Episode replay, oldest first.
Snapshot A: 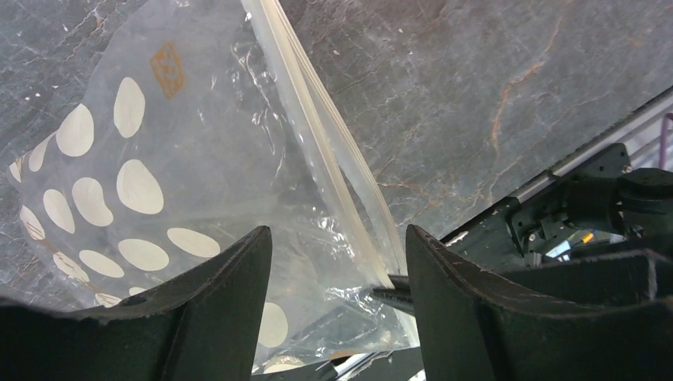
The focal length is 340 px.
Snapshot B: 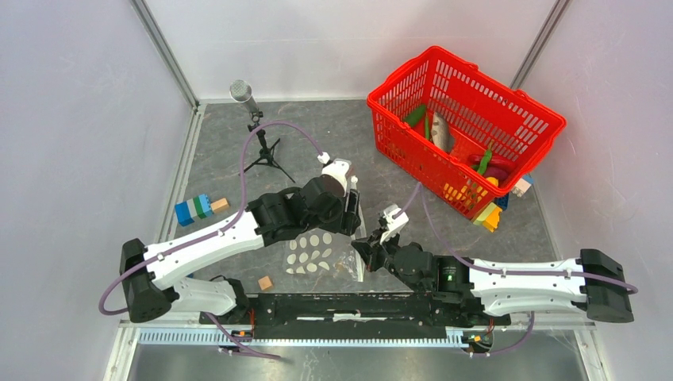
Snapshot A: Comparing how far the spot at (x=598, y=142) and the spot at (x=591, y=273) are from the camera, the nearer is the spot at (x=591, y=273).
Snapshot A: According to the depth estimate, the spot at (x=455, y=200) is 14.9 inches from the camera.
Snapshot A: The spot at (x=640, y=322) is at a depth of 1.5 inches.
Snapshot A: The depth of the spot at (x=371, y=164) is 13.6 inches.
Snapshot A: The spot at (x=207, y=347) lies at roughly 3.1 inches from the camera.
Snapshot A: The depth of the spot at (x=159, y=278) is 11.2 inches.
